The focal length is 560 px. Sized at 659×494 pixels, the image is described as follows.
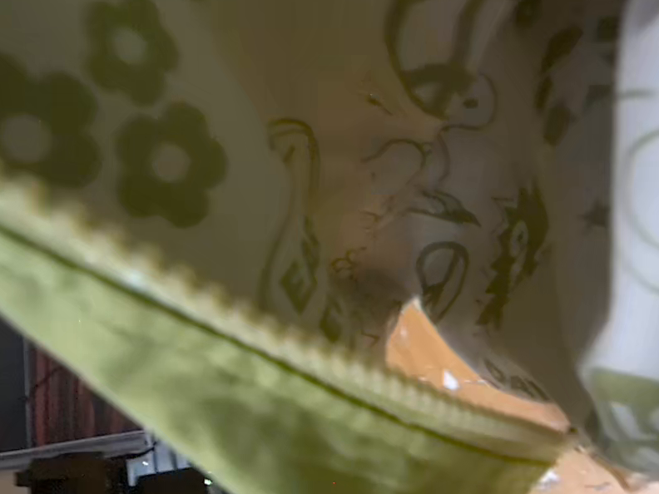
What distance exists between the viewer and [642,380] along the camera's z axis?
2.94 inches

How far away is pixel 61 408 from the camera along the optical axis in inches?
29.07

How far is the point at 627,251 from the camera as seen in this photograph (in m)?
0.069

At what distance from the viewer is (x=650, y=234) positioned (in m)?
0.066

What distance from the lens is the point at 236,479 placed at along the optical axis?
7.6cm

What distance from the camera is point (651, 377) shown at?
2.91 inches
